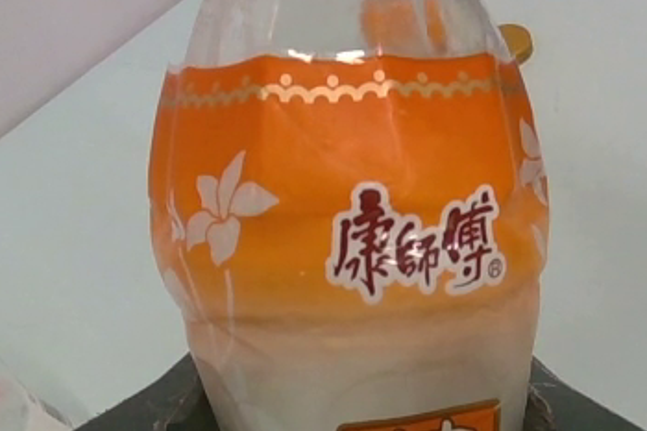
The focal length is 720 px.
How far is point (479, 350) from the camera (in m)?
0.091
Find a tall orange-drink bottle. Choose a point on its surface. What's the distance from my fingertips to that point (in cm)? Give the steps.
Where the fingertips would meet: pixel (365, 341), depth ~ 14.9 cm
Tall orange-drink bottle: pixel (350, 204), depth ~ 8.3 cm
Ahead = object depth - fingertip depth = 8.3 - 14.9 = -6.6 cm
Right of the fingertips ~ -0.1 cm
Down from the fingertips ~ -2.3 cm
Distance = sqrt(ahead**2 + right**2 + down**2) = sqrt((-6.6)**2 + (-0.1)**2 + (-2.3)**2) = 7.0 cm
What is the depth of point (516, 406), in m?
0.100
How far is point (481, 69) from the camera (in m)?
0.092
